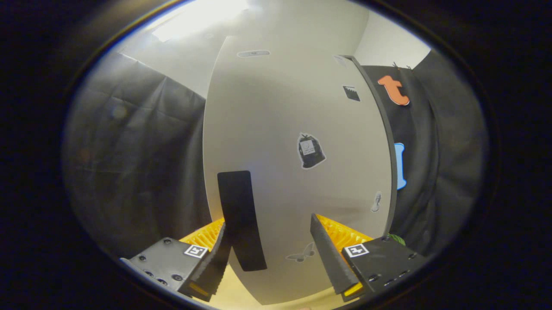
By my estimate, the point at [194, 167] is 813 millimeters from the camera.
From where the picture was taken, the point at [193, 178] is about 785 millimeters away.
The point at [167, 110] has a depth from the camera of 607 millimeters.
